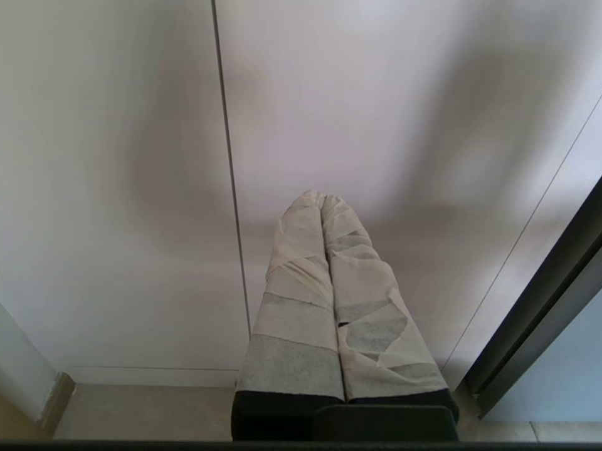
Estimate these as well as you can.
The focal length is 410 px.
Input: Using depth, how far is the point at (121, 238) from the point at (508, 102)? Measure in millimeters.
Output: 569 mm.
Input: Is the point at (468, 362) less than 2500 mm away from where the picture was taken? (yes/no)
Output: Yes.
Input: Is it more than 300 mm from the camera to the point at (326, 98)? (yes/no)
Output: Yes.
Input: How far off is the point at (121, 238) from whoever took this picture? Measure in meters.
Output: 0.628 m.
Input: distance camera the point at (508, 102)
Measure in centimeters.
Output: 49.2 cm.
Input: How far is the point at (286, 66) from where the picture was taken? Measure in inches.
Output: 17.5 in.
